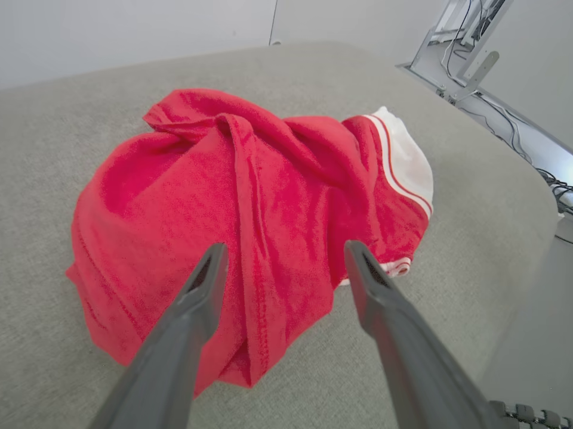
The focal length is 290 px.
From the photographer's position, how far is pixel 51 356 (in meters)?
0.156

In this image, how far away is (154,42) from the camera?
48.9cm

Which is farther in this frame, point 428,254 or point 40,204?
point 428,254

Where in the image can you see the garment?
[242, 209]

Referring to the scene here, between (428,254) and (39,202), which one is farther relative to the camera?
(428,254)

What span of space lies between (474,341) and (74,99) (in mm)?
427

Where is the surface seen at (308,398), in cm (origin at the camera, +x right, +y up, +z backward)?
(1.4, -11.6, -18.4)

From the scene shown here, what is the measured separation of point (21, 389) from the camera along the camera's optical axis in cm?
14.6

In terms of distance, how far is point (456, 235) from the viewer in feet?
0.960

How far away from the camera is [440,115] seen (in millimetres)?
421

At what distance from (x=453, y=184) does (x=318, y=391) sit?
270mm

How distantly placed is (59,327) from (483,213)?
38.6cm

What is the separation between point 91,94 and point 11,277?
205 millimetres

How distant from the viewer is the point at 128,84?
315 millimetres

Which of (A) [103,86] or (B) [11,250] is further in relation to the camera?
(A) [103,86]

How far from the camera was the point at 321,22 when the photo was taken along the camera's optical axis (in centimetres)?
77.5

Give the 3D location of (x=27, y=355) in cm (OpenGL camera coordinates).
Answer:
(-14.0, -7.6, -15.4)

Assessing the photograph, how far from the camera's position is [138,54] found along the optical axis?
0.486 meters
